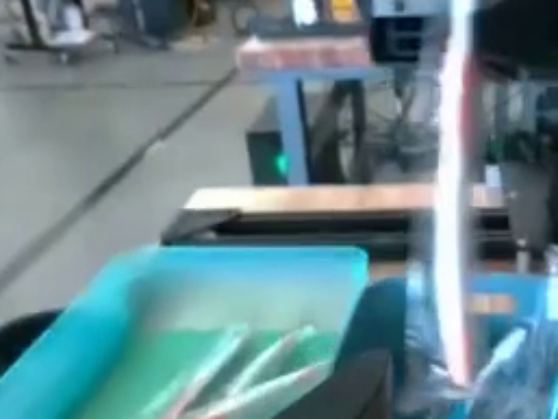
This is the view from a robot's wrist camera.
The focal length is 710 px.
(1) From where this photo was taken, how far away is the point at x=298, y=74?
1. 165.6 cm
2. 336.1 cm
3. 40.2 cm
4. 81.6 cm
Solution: 1
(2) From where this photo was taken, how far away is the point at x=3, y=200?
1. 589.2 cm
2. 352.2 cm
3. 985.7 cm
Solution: 2
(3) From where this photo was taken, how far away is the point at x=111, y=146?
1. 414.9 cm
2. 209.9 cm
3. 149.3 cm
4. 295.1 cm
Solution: 1
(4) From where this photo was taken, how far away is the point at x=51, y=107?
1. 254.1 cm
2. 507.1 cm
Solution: 2
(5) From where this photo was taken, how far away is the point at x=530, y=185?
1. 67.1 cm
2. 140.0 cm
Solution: 1
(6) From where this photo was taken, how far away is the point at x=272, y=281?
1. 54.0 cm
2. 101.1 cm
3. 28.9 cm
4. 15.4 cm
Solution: 1
